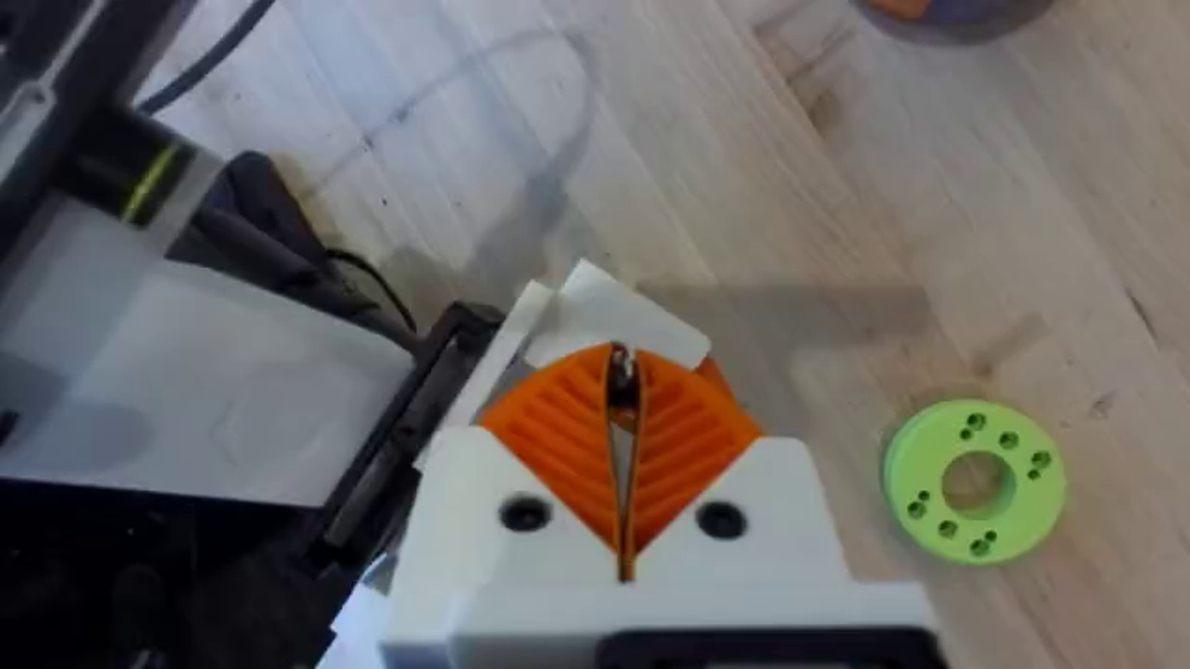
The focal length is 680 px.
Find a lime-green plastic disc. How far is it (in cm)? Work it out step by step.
Location: (980, 536)
Edges: (884, 482), (1064, 482)
Size in pixels = 1064 - 884 = 180 px
Physical size ≈ 9.1 cm
Distance = focal length * physical size / size in pixels = 680 * 9.1 / 180 = 34.4 cm
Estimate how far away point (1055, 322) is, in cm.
37.1
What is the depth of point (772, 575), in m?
0.123
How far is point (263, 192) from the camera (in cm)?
41.9
